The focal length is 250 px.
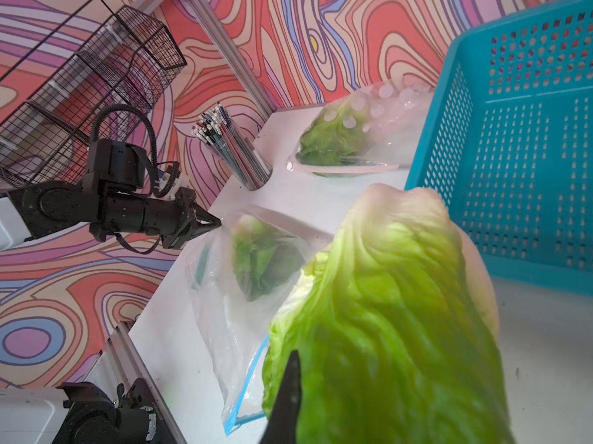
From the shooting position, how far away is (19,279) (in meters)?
0.507

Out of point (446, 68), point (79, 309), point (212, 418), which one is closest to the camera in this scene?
point (446, 68)

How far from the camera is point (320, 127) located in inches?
18.16

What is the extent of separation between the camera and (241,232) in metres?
0.505

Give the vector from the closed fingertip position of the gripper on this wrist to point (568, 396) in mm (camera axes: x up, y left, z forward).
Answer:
(-95, -240, 119)

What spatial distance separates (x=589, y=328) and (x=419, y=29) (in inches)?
19.11

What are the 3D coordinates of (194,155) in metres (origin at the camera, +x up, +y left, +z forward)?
(0.175, 0.287, 0.717)

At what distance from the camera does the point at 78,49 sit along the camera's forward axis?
0.493 meters

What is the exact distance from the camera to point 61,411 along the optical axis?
328 millimetres

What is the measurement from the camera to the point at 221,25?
68.6cm

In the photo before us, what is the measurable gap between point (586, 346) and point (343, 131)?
389mm

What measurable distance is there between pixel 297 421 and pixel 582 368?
0.312 meters

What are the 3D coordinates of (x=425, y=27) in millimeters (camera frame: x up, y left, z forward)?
(331, -235, 443)

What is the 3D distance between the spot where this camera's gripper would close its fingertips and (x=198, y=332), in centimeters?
46.7

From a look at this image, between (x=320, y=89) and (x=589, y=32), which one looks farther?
(x=320, y=89)

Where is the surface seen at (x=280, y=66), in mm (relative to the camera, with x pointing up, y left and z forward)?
(403, 42, 692)

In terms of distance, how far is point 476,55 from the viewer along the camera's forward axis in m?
0.367

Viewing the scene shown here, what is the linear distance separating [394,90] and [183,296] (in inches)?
23.32

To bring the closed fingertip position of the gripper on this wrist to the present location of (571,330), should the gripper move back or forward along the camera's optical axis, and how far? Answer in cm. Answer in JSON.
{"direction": "forward", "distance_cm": 13.7}

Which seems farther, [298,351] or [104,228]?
[104,228]

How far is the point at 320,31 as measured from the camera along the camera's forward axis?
55.3 centimetres

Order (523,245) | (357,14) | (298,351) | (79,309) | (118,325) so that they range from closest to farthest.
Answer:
(298,351)
(523,245)
(357,14)
(79,309)
(118,325)

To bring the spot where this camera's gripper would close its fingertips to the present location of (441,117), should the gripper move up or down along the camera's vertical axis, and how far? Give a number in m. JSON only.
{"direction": "up", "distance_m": 0.179}

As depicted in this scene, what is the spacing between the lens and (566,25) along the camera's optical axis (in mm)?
304

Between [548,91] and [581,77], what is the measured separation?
3.3cm

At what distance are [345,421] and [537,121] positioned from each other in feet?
1.549

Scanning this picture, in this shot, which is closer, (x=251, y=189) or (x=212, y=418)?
(x=212, y=418)
